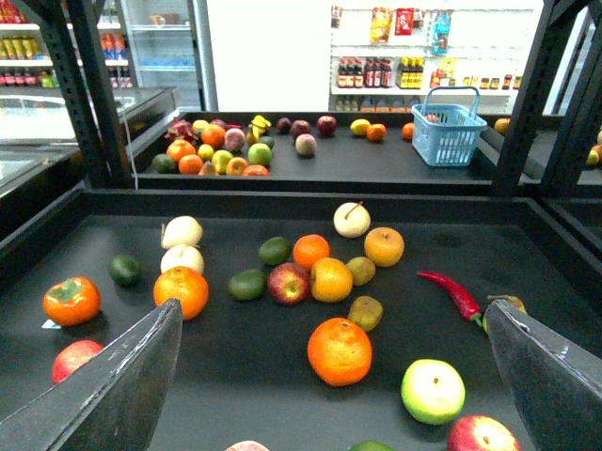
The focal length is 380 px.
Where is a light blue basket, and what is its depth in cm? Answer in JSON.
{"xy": [446, 143], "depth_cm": 134.2}
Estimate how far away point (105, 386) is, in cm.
6.8
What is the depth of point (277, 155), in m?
1.468
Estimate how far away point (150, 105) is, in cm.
164.9
